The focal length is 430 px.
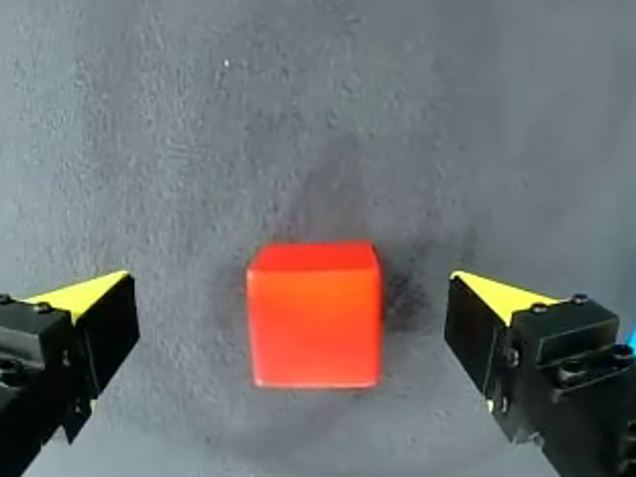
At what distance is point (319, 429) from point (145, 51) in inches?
5.30

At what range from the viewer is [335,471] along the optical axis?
5.67 inches

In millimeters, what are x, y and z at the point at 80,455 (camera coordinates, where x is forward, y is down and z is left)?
(154, 104, 100)

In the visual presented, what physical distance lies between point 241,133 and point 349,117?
0.03 m

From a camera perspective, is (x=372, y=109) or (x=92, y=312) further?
(x=372, y=109)

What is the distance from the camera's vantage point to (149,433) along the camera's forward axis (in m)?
0.14

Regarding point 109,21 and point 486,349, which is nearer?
point 486,349

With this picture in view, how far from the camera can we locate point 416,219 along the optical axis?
121 mm

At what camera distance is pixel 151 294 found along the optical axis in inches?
5.16

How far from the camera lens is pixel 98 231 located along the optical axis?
0.418 ft

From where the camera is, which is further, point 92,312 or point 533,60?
point 533,60

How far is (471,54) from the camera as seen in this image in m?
0.11

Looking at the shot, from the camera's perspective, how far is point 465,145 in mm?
115

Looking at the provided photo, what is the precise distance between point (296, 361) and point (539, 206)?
0.08 metres

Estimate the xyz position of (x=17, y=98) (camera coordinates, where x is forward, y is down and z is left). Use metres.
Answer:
(0.119, -0.042, 0.107)

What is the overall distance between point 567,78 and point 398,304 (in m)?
0.09

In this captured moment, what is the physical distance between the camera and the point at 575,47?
0.11 m
